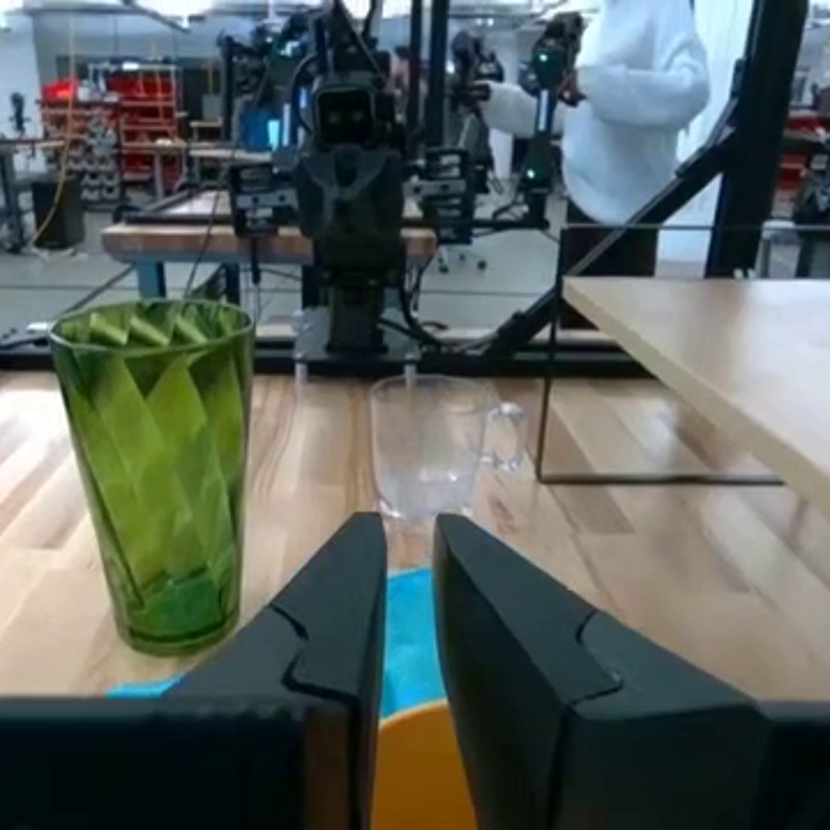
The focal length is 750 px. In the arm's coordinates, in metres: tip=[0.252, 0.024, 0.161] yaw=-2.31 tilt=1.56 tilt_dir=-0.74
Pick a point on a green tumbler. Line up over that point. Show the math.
Green tumbler: pixel (153, 356)
Where the gripper would land: below the picture
Error right in the picture ≈ -0.093 m
Error up in the picture ≈ 0.200 m
Picture right, in the arm's axes = (cos(yaw), sin(yaw)) = (cos(-2.31), sin(-2.31)) = (-0.674, -0.739)
Picture up, in the arm's axes = (-sin(yaw), cos(yaw)) = (0.739, -0.674)
Move = error right × picture right + error up × picture up = -0.093 × (-0.674, -0.739) + 0.200 × (0.739, -0.674) = (0.210, -0.066) m
Goal = tip + move = (0.252, 0.024) + (0.210, -0.066) = (0.462, -0.042) m
Distance to move = √(0.210² + (-0.066)²) = 0.220 m
Already lined up (within 0.02 m)? 0.220 ≥ 0.02, so no
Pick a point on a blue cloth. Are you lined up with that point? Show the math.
Blue cloth: pixel (409, 660)
Where the gripper would land: below the picture
Error right in the picture ≈ 0.016 m
Error up in the picture ≈ 0.186 m
Picture right, in the arm's axes = (cos(yaw), sin(yaw)) = (cos(-2.31), sin(-2.31)) = (-0.674, -0.739)
Picture up, in the arm's axes = (-sin(yaw), cos(yaw)) = (0.739, -0.674)
Move = error right × picture right + error up × picture up = 0.016 × (-0.674, -0.739) + 0.186 × (0.739, -0.674) = (0.127, -0.137) m
Goal = tip + move = (0.252, 0.024) + (0.127, -0.137) = (0.379, -0.113) m
Distance to move = √(0.127² + (-0.137)²) = 0.187 m
Lined up (within 0.02 m)? 0.187 ≥ 0.02, so no
